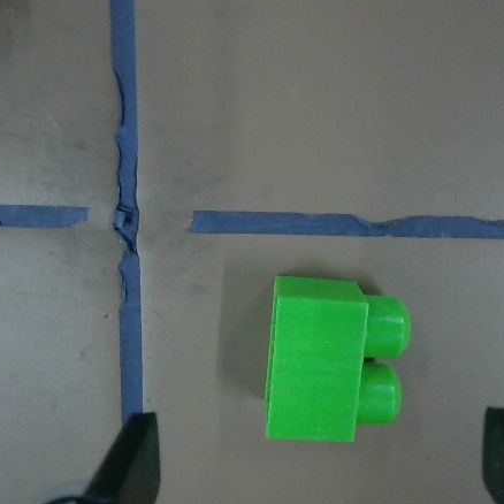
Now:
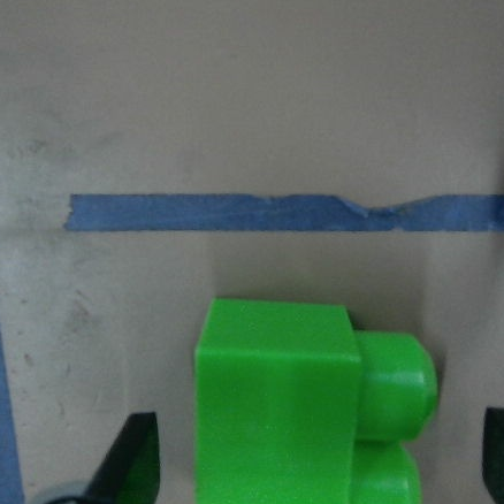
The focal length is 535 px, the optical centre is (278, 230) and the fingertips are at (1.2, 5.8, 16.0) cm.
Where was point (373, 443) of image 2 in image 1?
[373, 362]
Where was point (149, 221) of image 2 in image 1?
[239, 227]
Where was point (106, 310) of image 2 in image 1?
[209, 282]
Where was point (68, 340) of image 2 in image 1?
[183, 301]
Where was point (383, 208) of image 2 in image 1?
[380, 223]
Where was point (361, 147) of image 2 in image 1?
[368, 187]
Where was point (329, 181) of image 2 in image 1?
[348, 206]
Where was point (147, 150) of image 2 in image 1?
[242, 185]
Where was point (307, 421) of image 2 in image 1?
[337, 341]
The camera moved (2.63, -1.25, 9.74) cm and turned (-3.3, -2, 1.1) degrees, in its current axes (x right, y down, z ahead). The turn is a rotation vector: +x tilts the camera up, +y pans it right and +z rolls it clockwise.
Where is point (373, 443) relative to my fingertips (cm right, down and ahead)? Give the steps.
In image 1: (373, 362)
Lens distortion: small
Corrected for the turn = (373, 362) rotated by (3.3, 2, -1.1) degrees = (393, 329)
Parallax in y = 329 − 443 = -114 px
Pixels from centre = 329 − 230 = 99 px
Depth = (focal length × move down − pixels from centre × move ahead) ÷ parallax = (535 × (-1.25) − 99 × 9.74) ÷ (-114) = (-668.75 − 964.26) ÷ (-114) = -1633.01 ÷ (-114) = 14.3 cm
Right of the camera = (x − centre x) × depth ÷ focal length = (373 − 278) × 14.3 ÷ 535 = 2.5 cm
Down from the camera = (y − centre y) × depth ÷ focal length = (443 − 230) × 14.3 ÷ 535 = 5.7 cm
Offset = (right, down, depth) − fingertips = (2.5, 5.7, 14.3) − (1.2, 5.8, 16.0) = (1.3, -0.1, -1.7) cm
Is that point where the fingertips would close? yes
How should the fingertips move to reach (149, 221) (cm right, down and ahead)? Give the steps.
In image 1: (239, 227)
Lens distortion: small
Corrected for the turn = (239, 227) rotated by (3.3, 2, -1.1) degrees = (257, 197)
Parallax in x = 257 − 149 = 108 px
Pixels from centre = 257 − 278 = -21 px
Depth = (focal length × move right − pixels from centre × move ahead) ÷ parallax = (535 × 2.63 − (-21) × 9.74) ÷ 108 = (1407.05 − (-204.54)) ÷ 108 = 1611.59 ÷ 108 = 14.9 cm
Right of the camera = (x − centre x) × depth ÷ focal length = (149 − 278) × 14.9 ÷ 535 = -3.6 cm
Down from the camera = (y − centre y) × depth ÷ focal length = (221 − 230) × 14.9 ÷ 535 = -0.3 cm
Offset = (right, down, depth) − fingertips = (-3.6, -0.3, 14.9) − (1.2, 5.8, 16.0) = (-4.8, -6.1, -1.1) cm
Is that point where the fingertips would close? no
